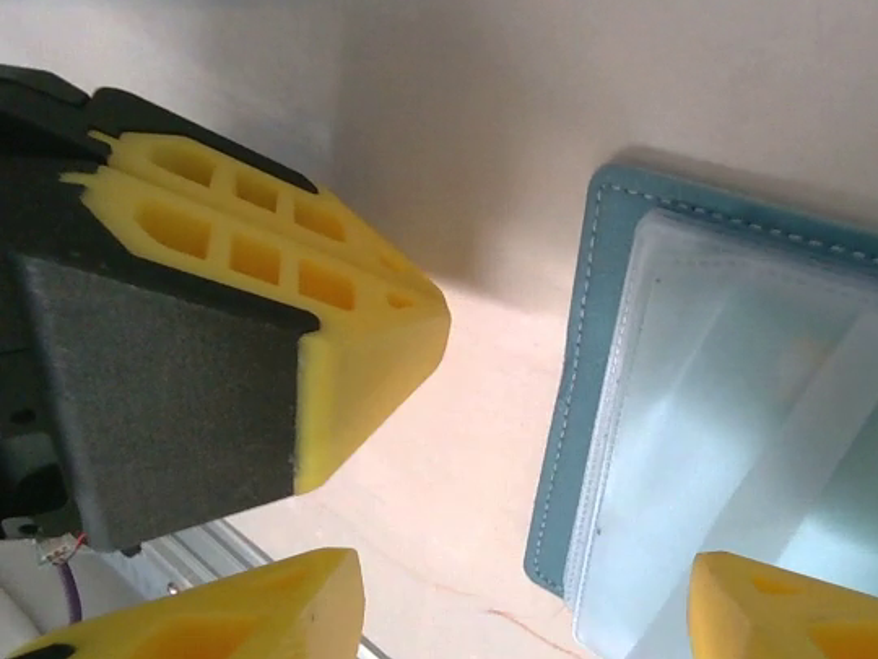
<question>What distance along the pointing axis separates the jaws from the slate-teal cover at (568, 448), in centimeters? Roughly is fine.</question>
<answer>5 cm.</answer>
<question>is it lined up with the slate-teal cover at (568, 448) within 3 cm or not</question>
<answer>Yes.</answer>
